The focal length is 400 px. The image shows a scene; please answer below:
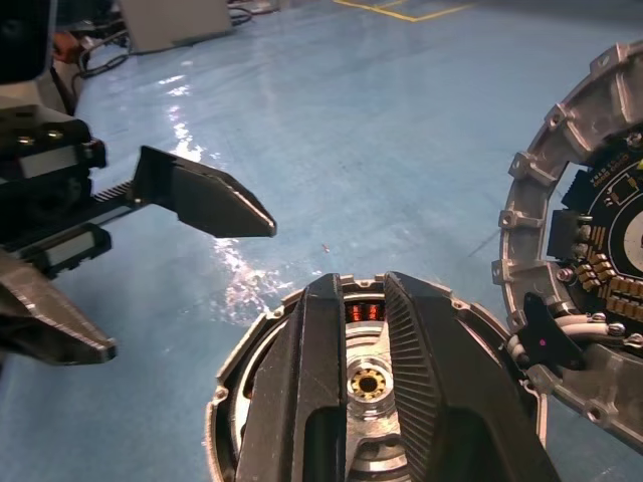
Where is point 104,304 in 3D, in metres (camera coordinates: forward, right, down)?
(0.210, -0.114, 0.033)

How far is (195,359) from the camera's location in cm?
17.3

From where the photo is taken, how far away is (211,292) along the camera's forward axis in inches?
8.09

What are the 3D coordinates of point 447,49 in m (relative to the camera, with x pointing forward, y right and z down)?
(0.469, 0.155, -0.232)

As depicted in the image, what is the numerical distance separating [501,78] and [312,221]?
0.264 meters

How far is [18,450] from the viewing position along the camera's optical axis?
153mm

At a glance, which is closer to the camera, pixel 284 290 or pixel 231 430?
pixel 231 430

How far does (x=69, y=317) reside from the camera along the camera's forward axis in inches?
4.09

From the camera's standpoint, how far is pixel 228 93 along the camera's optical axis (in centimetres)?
46.4

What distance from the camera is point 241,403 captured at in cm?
11.9

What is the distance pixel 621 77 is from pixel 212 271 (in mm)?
189

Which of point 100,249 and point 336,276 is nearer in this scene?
point 336,276

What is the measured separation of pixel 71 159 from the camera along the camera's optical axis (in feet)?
0.487

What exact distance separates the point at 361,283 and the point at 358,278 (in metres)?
0.055

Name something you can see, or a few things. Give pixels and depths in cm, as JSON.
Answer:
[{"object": "lid", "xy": [594, 261], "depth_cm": 10.2}, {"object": "rotor", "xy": [366, 383], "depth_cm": 11.6}]

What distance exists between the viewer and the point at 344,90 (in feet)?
1.353

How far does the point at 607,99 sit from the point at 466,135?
0.207 m

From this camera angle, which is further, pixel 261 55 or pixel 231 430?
pixel 261 55
